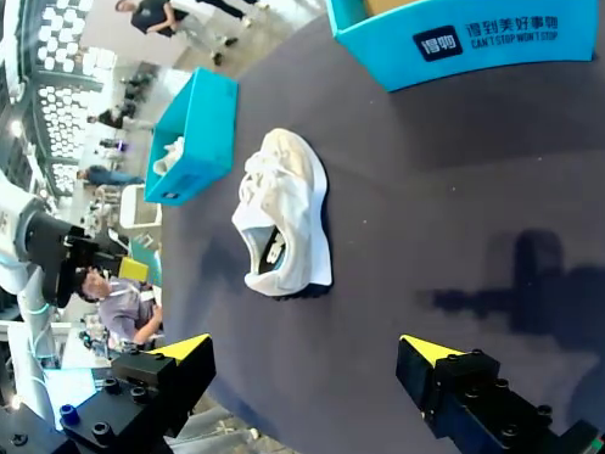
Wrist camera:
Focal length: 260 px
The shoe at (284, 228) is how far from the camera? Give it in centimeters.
34.2 cm
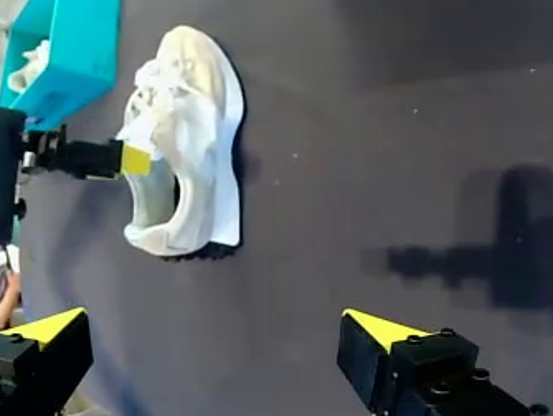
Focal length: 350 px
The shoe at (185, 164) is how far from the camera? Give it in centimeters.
32.9 cm
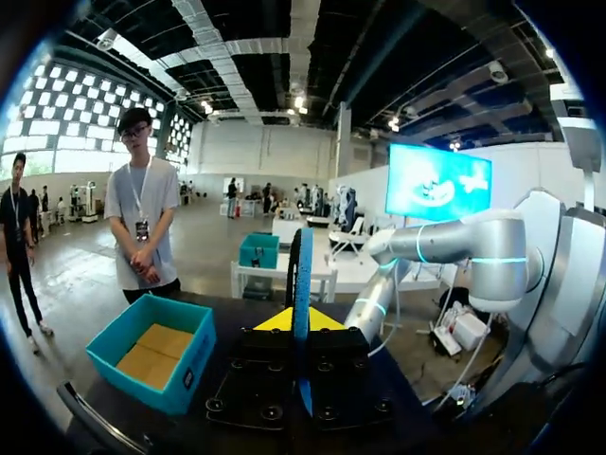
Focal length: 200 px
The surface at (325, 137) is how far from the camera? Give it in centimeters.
750.3 cm
